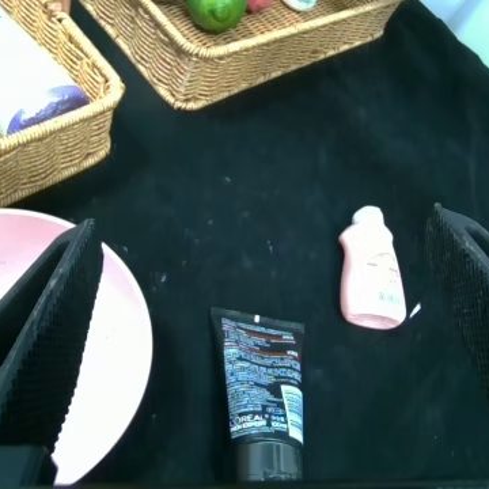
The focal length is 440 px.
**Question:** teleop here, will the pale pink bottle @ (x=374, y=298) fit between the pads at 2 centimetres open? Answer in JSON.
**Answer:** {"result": false}

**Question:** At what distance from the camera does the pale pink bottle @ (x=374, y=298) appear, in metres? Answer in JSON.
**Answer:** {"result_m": 0.35}

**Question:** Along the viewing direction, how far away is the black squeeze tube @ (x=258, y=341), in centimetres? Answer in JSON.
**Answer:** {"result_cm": 32}

